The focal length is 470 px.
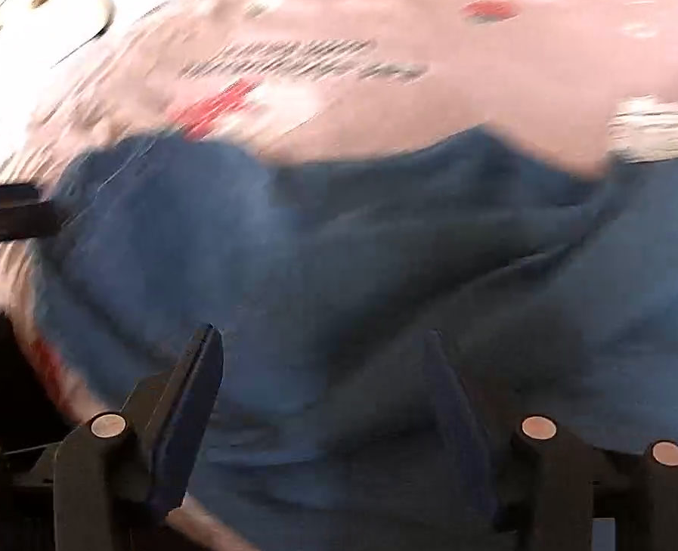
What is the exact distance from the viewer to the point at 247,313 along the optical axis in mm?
206

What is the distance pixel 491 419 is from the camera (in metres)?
0.082

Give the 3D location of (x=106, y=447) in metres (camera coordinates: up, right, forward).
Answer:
(-0.030, -0.039, 0.068)

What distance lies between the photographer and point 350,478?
15.6cm

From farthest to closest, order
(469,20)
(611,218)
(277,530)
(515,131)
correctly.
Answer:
(469,20) > (515,131) > (611,218) > (277,530)

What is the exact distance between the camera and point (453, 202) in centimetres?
21.5

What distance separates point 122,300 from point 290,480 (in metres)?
0.124

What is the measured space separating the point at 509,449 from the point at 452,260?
0.123 m

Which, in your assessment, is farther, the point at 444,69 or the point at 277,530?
the point at 444,69

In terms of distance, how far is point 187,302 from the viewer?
0.214 metres

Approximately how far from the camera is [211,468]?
17.3cm

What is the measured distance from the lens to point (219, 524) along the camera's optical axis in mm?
176

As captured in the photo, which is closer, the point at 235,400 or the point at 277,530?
the point at 277,530

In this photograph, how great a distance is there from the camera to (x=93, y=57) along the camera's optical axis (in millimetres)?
580

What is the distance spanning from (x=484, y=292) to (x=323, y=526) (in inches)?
4.27

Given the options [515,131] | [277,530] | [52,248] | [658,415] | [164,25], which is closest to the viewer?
[658,415]

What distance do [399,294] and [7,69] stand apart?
4.387ft

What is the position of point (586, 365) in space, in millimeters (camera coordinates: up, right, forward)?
(-35, 89, 150)

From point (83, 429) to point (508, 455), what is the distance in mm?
75

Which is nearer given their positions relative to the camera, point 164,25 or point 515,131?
point 515,131

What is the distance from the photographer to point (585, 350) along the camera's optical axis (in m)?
0.152

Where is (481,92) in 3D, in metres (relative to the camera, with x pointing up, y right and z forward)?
(0.129, 0.103, 0.304)

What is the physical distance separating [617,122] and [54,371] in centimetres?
39.7
